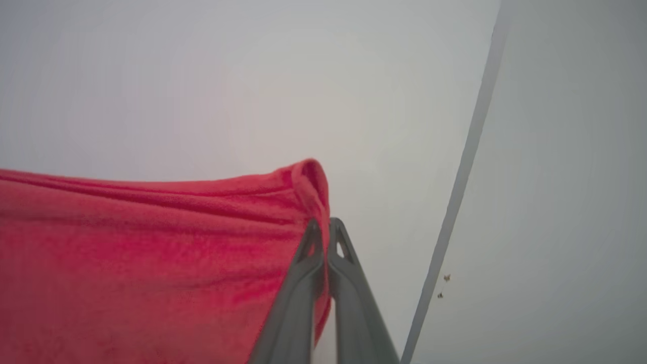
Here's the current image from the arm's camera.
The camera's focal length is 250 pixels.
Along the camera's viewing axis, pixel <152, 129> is 0.375m out.
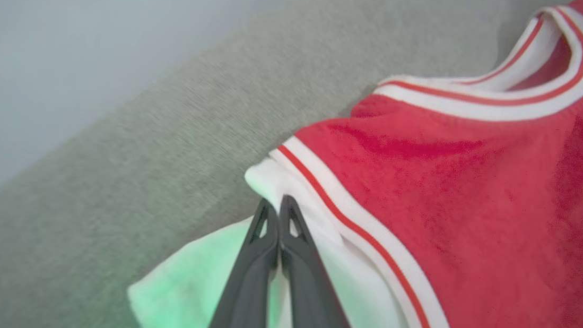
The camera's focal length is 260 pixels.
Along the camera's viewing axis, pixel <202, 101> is 0.155m out.
